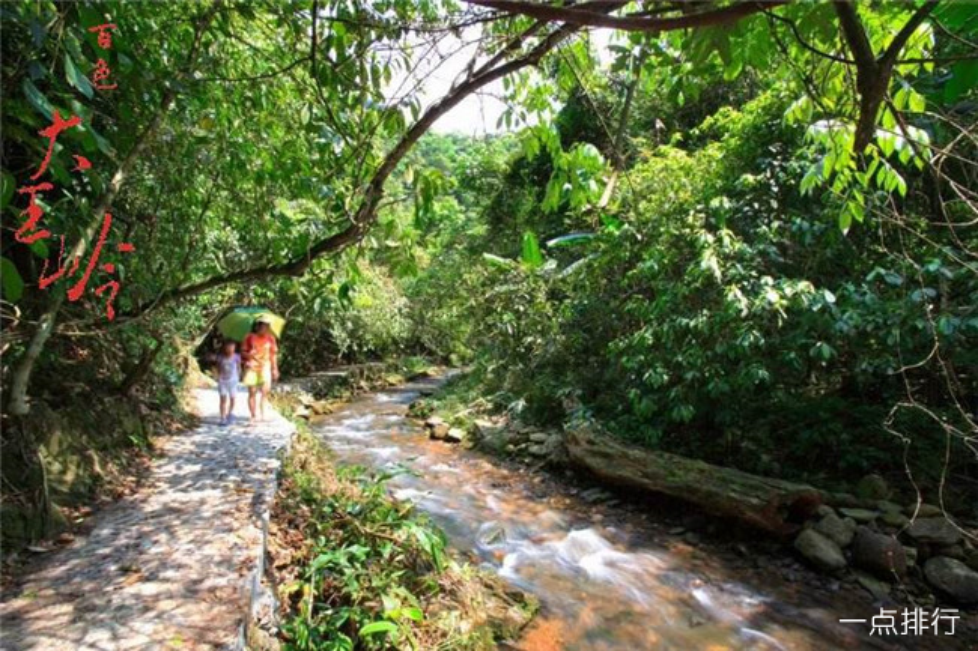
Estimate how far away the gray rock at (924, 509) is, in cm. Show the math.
Endpoints: (907, 511), (941, 509)
Actual span ≈ 34.3 cm
Span in pixels = √((941 - 907)² + (511 - 509)²) = 34 px
Focal length ≈ 550 px
Depth = focal length × actual span / span in pixels = 550 × 34.3 / 34 = 554.9 cm
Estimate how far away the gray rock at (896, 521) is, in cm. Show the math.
Endpoints: (879, 517), (909, 519)
Actual span ≈ 30.5 cm
Span in pixels = √((909 - 879)² + (519 - 517)²) = 30 px
Depth = focal length × actual span / span in pixels = 550 × 30.5 / 30 = 559.2 cm
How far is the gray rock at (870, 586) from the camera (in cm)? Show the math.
Endpoints: (855, 578), (889, 594)
Actual span ≈ 35.5 cm
Span in pixels = √((889 - 855)² + (594 - 578)²) = 38 px
Depth = focal length × actual span / span in pixels = 550 × 35.5 / 38 = 513.8 cm
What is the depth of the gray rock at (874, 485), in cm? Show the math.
Endpoints: (855, 488), (888, 488)
Actual span ≈ 36.1 cm
Span in pixels = 888 - 855 = 33 px
Depth = focal length × actual span / span in pixels = 550 × 36.1 / 33 = 601.7 cm
